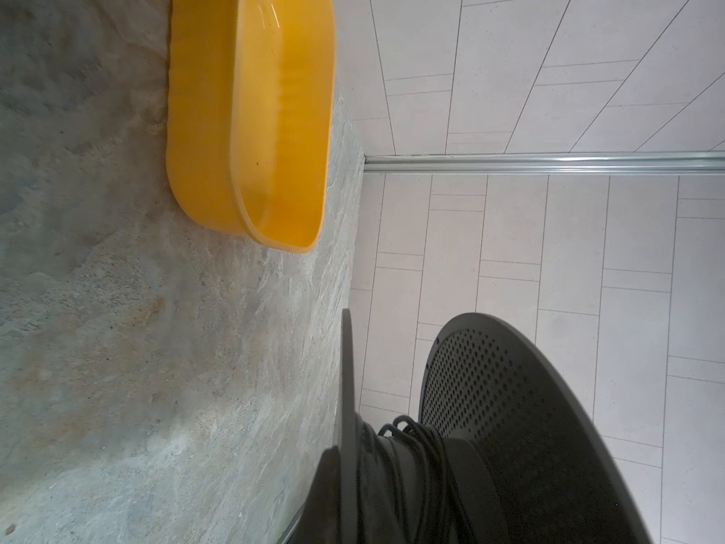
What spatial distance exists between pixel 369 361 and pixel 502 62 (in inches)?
24.82

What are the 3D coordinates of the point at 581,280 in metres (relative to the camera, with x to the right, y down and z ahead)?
(0.489, 0.020, 0.723)

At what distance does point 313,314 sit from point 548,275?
563mm

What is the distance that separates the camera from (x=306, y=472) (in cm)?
53.4

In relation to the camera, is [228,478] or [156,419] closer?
[156,419]

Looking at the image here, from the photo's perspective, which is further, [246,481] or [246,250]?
[246,481]

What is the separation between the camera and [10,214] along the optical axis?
128mm

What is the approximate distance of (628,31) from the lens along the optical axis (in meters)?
0.47

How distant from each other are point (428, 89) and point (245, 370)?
56.0cm

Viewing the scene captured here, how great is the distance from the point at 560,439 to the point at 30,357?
227 millimetres

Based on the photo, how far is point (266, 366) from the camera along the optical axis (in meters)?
0.36

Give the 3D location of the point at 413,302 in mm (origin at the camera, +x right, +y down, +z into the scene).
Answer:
(126, 76, 785)

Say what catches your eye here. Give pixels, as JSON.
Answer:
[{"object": "cable", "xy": [436, 471]}]

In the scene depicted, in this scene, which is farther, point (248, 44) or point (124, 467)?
point (248, 44)

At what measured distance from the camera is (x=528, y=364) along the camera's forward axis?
10.7 centimetres

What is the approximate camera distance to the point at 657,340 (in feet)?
2.23

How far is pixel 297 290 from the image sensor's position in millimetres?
439

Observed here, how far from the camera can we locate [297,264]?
0.43 metres
